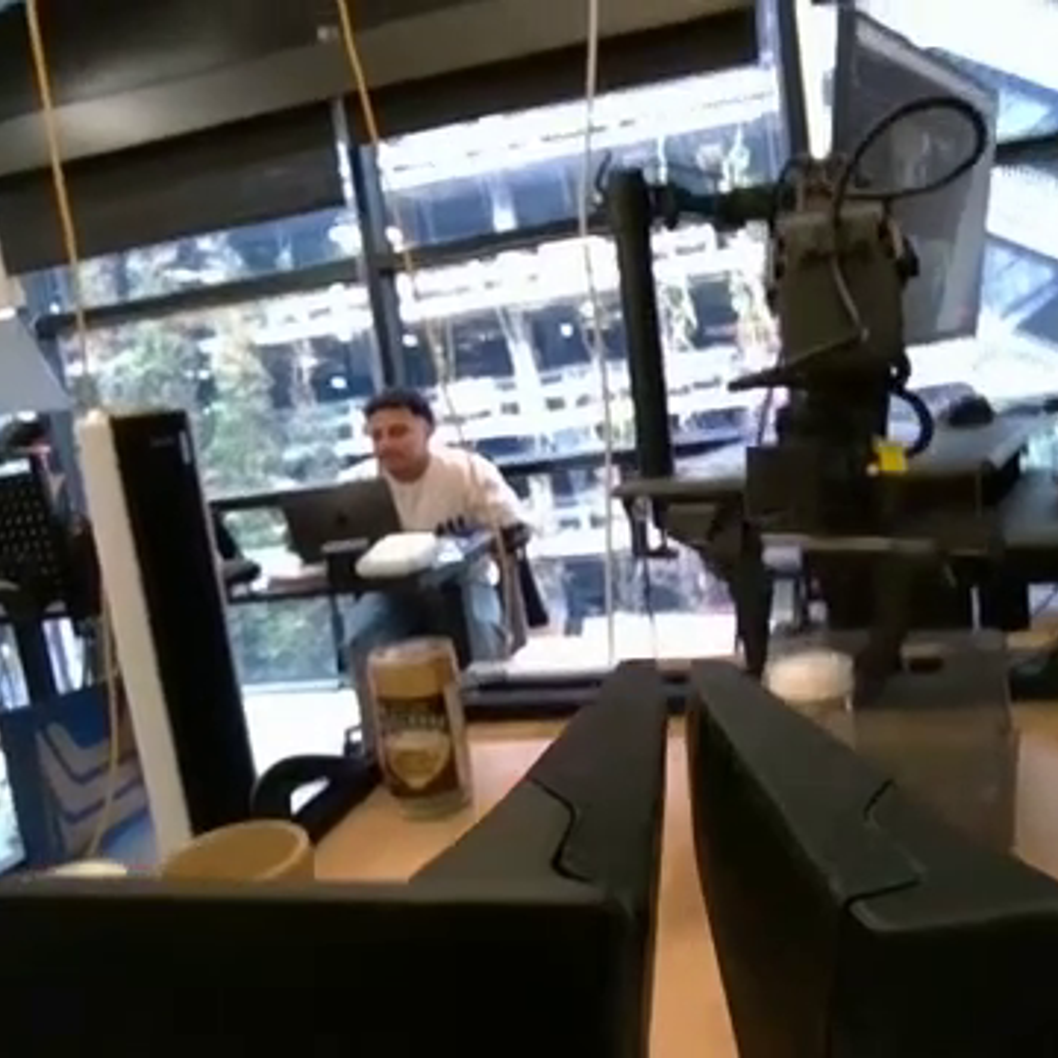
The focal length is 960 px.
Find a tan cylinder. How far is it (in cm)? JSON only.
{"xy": [409, 665], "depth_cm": 63.4}
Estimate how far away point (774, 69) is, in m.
3.078
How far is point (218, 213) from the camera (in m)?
3.518
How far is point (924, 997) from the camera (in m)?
0.048
